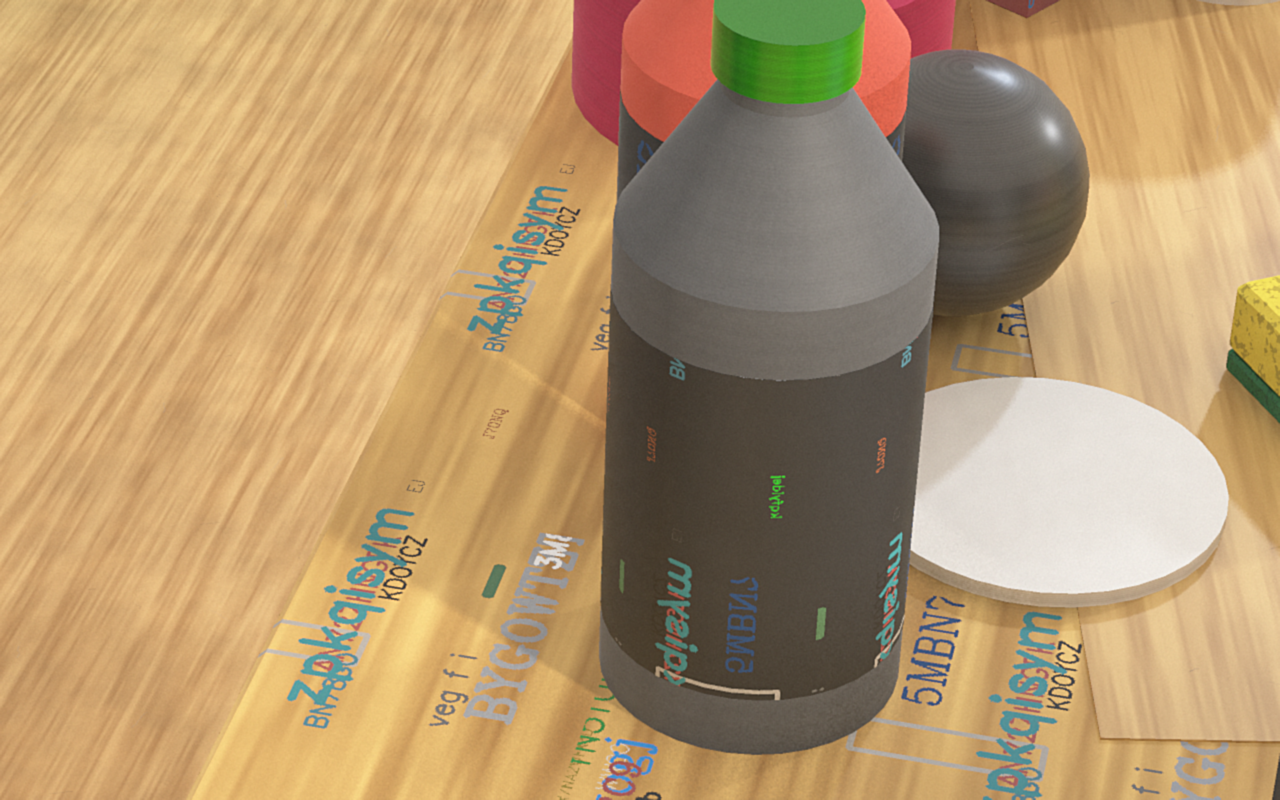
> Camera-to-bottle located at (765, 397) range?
0.717m
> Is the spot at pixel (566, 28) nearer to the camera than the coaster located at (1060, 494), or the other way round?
the coaster located at (1060, 494)
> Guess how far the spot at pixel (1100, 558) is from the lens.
0.824m
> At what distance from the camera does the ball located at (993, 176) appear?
0.870m
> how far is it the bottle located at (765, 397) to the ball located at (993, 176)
0.173m
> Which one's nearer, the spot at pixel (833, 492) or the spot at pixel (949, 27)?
the spot at pixel (833, 492)
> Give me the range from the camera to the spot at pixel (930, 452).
0.856m
